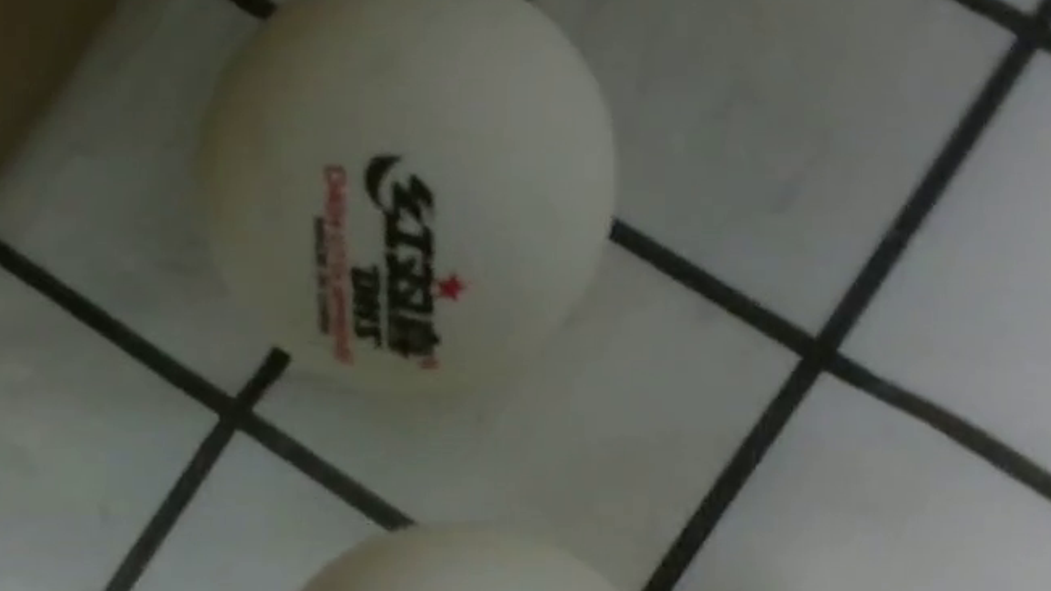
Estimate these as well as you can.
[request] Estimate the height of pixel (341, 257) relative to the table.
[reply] 3.3 cm
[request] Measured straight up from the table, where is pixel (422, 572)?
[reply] 2.8 cm
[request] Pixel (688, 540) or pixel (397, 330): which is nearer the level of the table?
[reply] pixel (688, 540)
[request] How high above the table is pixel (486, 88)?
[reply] 3.4 cm
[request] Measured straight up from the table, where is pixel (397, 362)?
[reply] 2.5 cm
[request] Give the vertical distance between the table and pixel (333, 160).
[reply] 3.6 cm
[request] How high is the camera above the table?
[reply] 15.1 cm
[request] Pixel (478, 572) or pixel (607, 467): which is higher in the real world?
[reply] pixel (478, 572)
